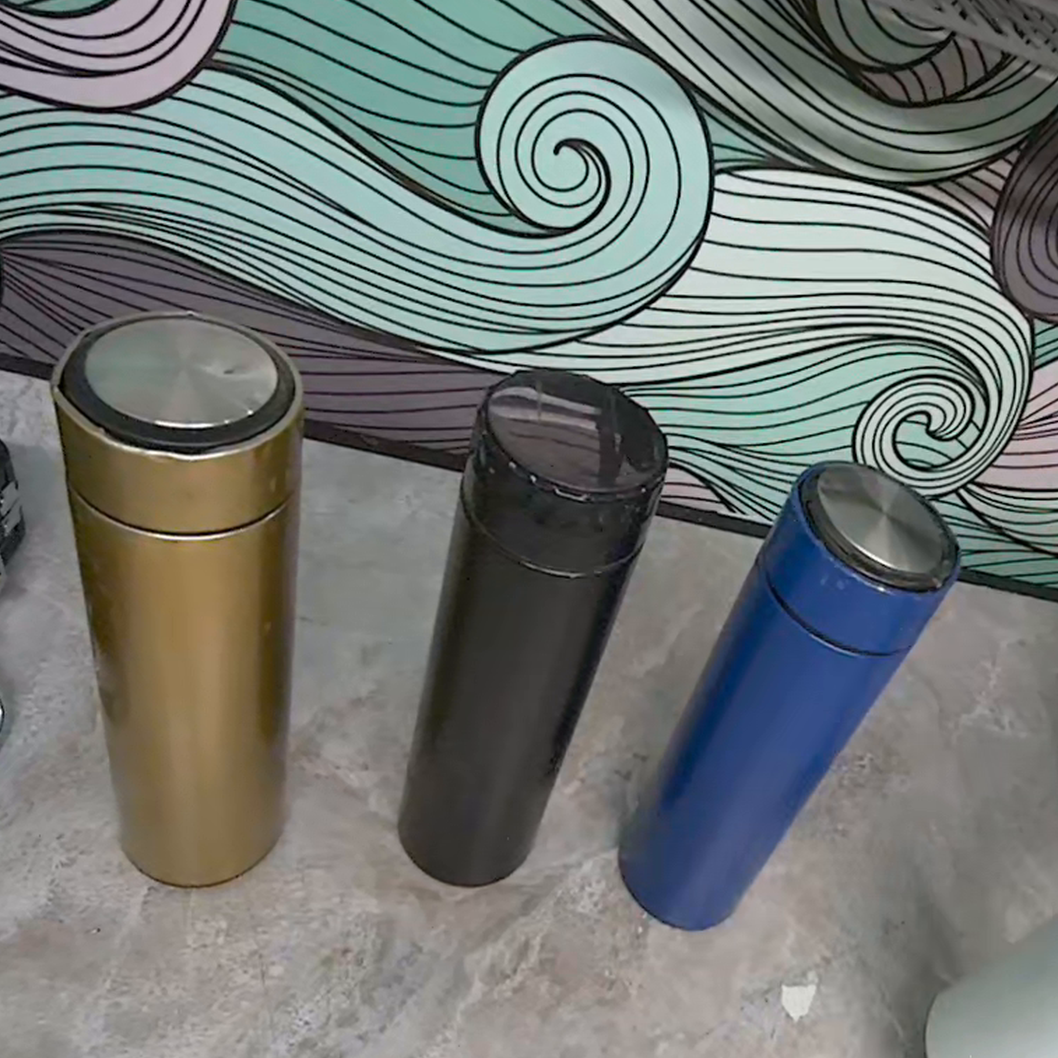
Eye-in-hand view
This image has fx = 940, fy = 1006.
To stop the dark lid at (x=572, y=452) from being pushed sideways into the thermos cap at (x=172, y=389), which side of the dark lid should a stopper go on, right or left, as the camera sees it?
left
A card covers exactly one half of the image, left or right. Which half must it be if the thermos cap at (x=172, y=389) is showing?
right
